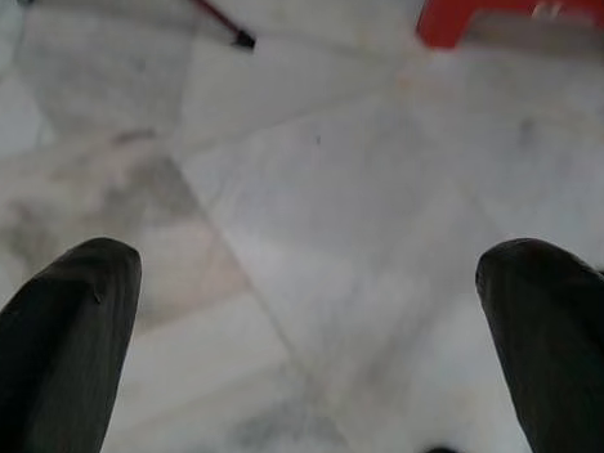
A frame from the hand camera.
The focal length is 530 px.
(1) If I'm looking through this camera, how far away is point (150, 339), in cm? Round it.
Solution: ~69 cm.
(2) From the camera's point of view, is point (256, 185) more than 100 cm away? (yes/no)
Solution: No.
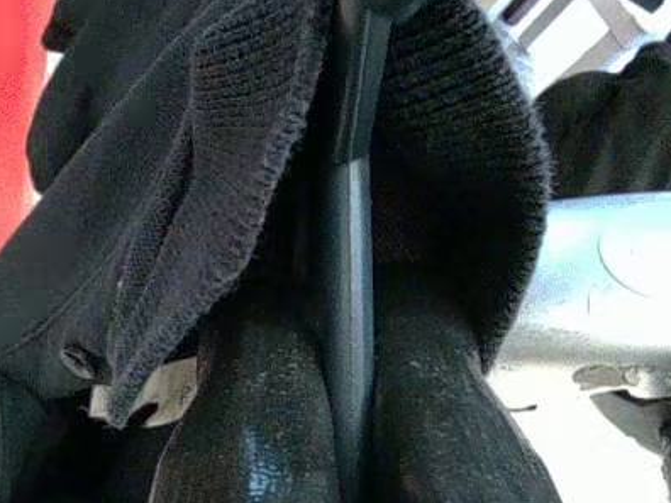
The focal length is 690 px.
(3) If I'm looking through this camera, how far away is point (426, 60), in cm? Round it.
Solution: ~7 cm.
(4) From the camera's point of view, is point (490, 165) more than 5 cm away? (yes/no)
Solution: Yes.
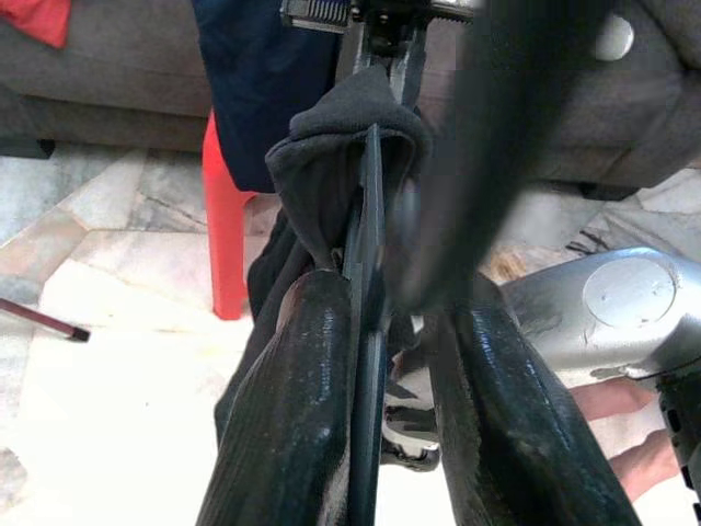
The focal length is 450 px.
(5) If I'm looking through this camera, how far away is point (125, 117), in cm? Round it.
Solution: ~95 cm.
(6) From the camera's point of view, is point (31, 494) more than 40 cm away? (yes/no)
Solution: Yes.
